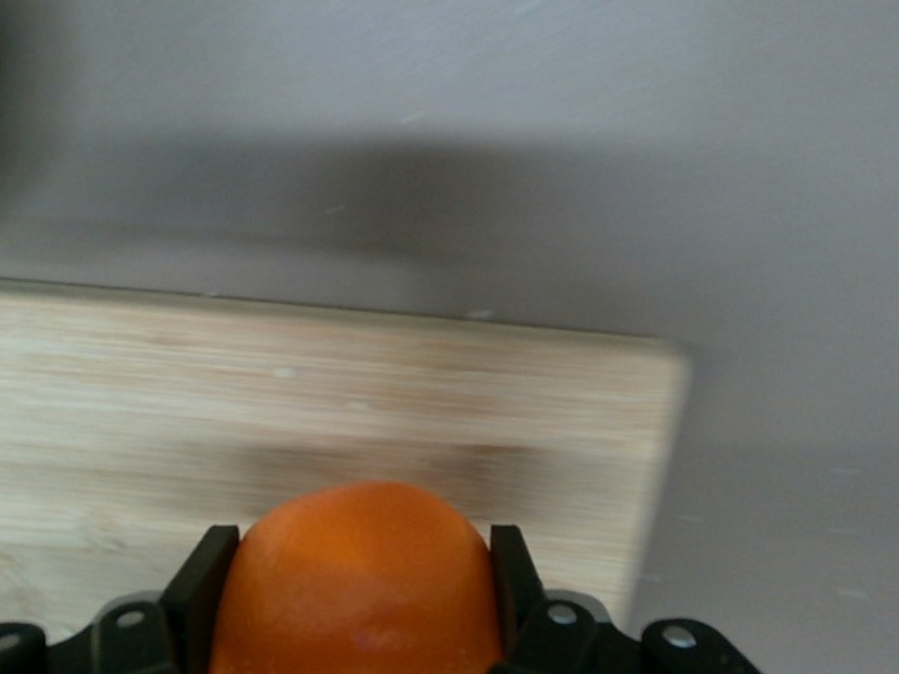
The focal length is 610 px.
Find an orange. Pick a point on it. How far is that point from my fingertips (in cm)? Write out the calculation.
Where the fingertips would meet: pixel (363, 551), depth ≈ 16.4 cm
Orange: pixel (360, 588), depth ≈ 11.9 cm
Ahead = object depth - fingertip depth = 11.9 - 16.4 = -4.5 cm
Right of the fingertips ≈ 0.2 cm
Down from the fingertips ≈ -1.0 cm
Total distance = √(ahead² + right² + down²) = √((-4.5)² + 0.2² + (-1.0)²) = 4.6 cm
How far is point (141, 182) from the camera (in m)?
0.175
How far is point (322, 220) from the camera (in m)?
0.177
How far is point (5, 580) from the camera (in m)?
0.211
